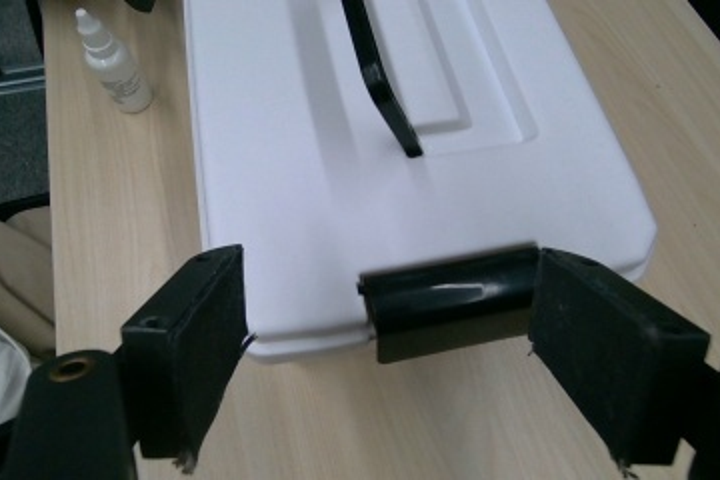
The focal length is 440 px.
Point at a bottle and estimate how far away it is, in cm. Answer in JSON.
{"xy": [113, 65], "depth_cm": 30.9}
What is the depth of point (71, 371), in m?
0.065
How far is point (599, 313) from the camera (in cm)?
7.8
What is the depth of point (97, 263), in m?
0.307
